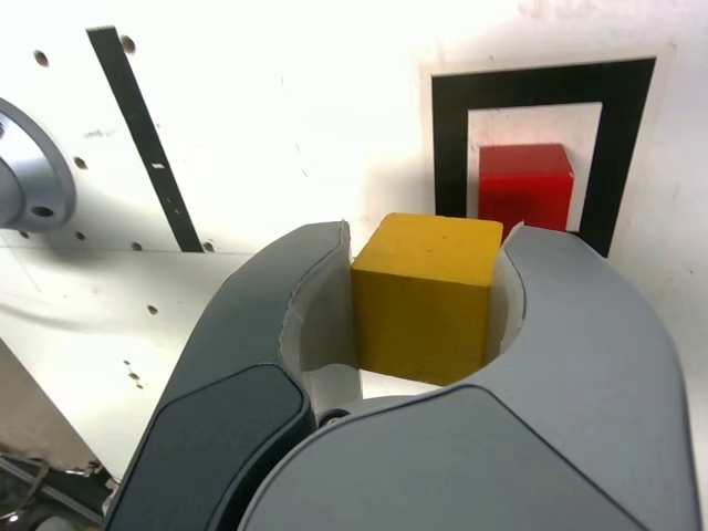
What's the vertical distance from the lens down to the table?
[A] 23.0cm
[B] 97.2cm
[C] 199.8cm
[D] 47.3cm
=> A
